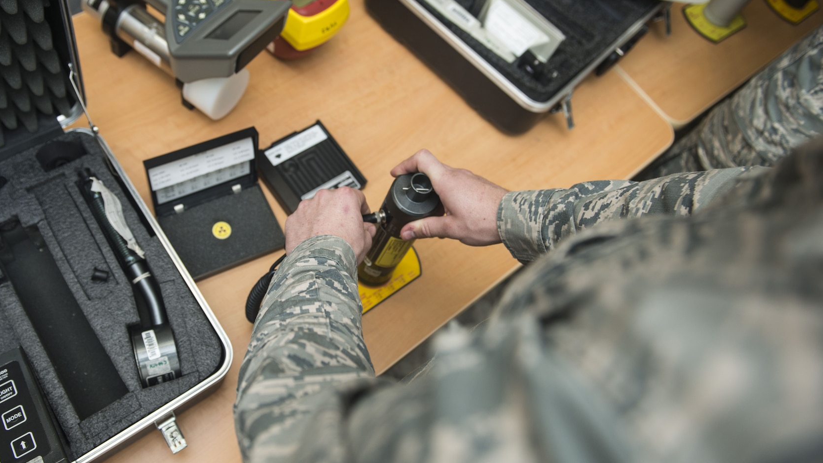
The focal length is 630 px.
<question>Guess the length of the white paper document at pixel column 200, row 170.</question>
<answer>Approximately 5.7 in.</answer>
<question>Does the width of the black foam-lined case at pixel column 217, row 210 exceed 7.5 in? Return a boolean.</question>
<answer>False</answer>
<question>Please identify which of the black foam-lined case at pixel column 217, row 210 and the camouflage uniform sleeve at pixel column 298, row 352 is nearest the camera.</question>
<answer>That would be the camouflage uniform sleeve.</answer>
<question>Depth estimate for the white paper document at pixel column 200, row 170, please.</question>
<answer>Somewhere near 33.1 in.</answer>
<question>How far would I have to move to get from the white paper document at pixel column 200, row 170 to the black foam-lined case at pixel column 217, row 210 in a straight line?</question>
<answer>About 2.5 in apart.</answer>
